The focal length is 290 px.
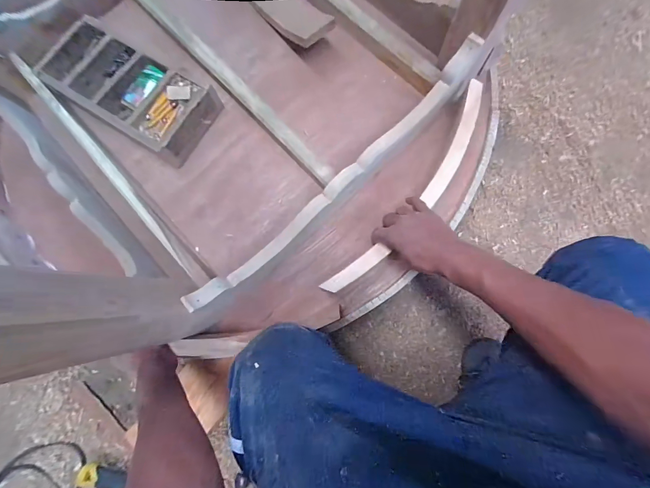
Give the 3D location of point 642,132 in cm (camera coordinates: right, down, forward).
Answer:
(73.8, -25.8, 66.9)

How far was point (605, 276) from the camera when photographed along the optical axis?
1.030 ft

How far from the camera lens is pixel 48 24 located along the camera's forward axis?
700 millimetres

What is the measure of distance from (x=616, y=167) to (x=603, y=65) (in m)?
0.25

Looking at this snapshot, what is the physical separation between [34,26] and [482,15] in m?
0.96

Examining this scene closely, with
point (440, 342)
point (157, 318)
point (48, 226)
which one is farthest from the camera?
point (48, 226)

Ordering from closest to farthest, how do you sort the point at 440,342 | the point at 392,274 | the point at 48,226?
the point at 392,274 < the point at 440,342 < the point at 48,226

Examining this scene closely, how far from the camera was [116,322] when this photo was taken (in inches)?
14.52

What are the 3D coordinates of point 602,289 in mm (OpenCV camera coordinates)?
(297, 48, 310)

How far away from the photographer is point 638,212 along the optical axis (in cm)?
64.5

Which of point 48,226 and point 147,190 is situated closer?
point 147,190

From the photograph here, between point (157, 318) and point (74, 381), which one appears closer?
point (157, 318)

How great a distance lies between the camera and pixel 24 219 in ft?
2.24

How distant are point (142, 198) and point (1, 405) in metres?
0.64

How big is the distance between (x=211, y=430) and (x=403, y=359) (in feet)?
1.37

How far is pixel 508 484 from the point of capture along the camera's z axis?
283 mm

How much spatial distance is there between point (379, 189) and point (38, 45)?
0.86 metres

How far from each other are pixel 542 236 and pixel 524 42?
48.6 centimetres

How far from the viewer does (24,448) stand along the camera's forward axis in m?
0.66

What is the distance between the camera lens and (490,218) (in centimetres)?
69.0

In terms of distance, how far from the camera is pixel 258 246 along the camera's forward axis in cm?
61.4

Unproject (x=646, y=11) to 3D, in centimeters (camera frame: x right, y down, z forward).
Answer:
(79.3, -57.4, 70.9)

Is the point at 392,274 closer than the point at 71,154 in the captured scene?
Yes
